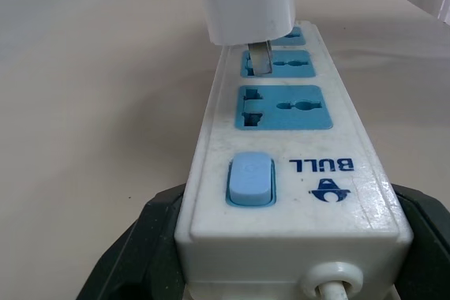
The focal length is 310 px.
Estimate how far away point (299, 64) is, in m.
0.13
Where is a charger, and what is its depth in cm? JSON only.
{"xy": [245, 10], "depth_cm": 7.3}
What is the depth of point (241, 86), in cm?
11.9
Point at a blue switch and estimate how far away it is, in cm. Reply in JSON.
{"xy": [250, 178], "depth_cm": 7.8}
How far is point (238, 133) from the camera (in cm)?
9.6
